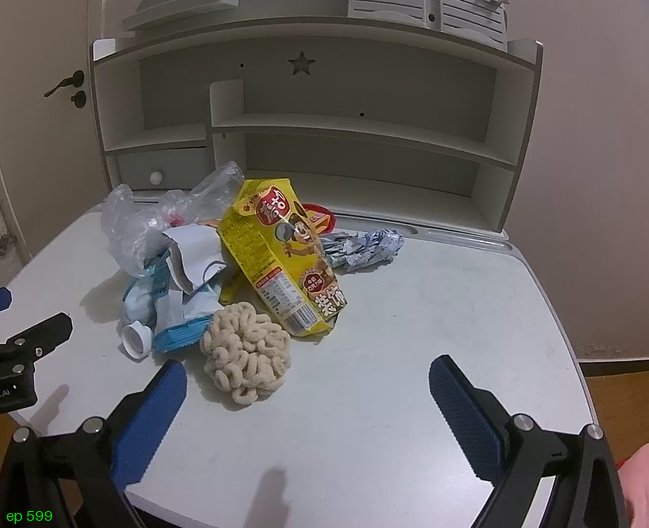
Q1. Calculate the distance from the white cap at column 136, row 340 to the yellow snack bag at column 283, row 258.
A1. Just about 15.0 cm.

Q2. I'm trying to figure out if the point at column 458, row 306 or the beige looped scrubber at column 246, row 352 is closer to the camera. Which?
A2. The beige looped scrubber at column 246, row 352 sits closer.

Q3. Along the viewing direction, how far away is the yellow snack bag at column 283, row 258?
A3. 25.4 cm.

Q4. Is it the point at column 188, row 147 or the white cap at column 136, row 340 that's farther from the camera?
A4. The point at column 188, row 147 is further.

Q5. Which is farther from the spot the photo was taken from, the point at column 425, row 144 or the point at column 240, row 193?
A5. The point at column 425, row 144, by depth.

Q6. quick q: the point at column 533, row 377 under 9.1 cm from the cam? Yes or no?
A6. no

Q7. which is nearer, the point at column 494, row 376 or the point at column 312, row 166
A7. Pretty sure it's the point at column 494, row 376.

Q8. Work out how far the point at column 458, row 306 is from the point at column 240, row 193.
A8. ~25.3 cm

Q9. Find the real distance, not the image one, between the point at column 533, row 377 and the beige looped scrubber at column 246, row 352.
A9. About 26.2 cm, straight-line.

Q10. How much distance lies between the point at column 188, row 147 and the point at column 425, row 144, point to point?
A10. The distance is about 38.0 cm.

